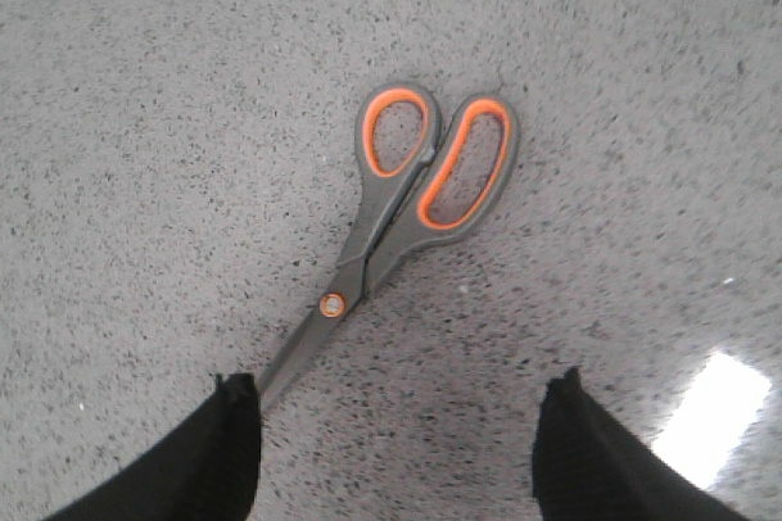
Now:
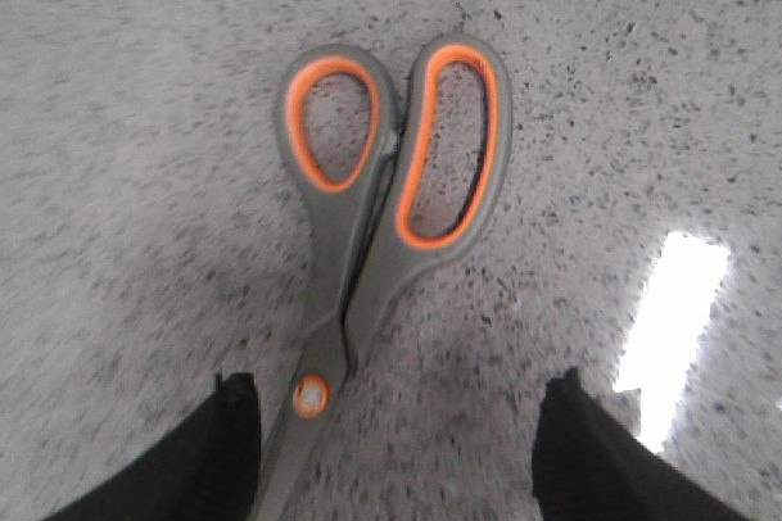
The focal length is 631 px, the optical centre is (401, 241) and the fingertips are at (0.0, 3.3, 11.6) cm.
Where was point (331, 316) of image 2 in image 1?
[359, 256]
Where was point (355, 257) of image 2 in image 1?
[384, 223]
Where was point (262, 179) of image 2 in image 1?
[337, 159]
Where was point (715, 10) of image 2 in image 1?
[677, 121]
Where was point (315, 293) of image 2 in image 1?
[352, 240]
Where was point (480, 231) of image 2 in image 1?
[473, 227]
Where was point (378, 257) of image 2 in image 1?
[400, 226]
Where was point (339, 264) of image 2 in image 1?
[372, 224]
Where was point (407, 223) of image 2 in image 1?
[426, 211]
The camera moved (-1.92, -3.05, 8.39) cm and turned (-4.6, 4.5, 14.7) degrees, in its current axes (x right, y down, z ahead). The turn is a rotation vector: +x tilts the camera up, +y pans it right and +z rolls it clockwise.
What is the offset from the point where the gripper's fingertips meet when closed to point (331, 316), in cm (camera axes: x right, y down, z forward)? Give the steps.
Match in image 1: (359, 256)
Lens distortion: small
With the camera's turn undone = (359, 256) rotated by (4.6, -4.5, -14.7) degrees = (308, 222)
Parallax in y = 222 - 316 = -94 px
Pixels from centre = 222 - 241 = -19 px
Depth = (focal length × move down - pixels from centre × move ahead) / parallax = (631 × (-3.05) - (-19) × 8.39) / (-94) = (-1924.55 - (-159.41)) / (-94) = -1765.14 / (-94) = 18.8 cm
Right of the camera = (x - centre x) × depth / focal length = (331 - 401) × 18.8 / 631 = -2.1 cm
Down from the camera = (y - centre y) × depth / focal length = (316 - 241) × 18.8 / 631 = 2.2 cm
From the fingertips = (right, down, depth) - fingertips = (-2.1, 2.2, 18.8) - (0.0, 3.3, 11.6) = (-2.1, -1.1, 7.2) cm
Would the fingertips close on that exact spot? no
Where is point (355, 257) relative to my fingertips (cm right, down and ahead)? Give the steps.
Match in image 1: (384, 223)
Lens distortion: small
With the camera's turn undone = (384, 223) rotated by (4.6, -4.5, -14.7) degrees = (324, 184)
Parallax in y = 184 - 257 = -73 px
Pixels from centre = 184 - 241 = -57 px
Depth = (focal length × move down - pixels from centre × move ahead) / parallax = (631 × (-3.05) - (-57) × 8.39) / (-73) = (-1924.55 - (-478.23)) / (-73) = -1446.32 / (-73) = 19.8 cm
Right of the camera = (x - centre x) × depth / focal length = (355 - 401) × 19.8 / 631 = -1.4 cm
Down from the camera = (y - centre y) × depth / focal length = (257 - 241) × 19.8 / 631 = 0.5 cm
From the fingertips = (right, down, depth) - fingertips = (-1.4, 0.5, 19.8) - (0.0, 3.3, 11.6) = (-1.4, -2.8, 8.2) cm
Would the fingertips close on that exact spot? no
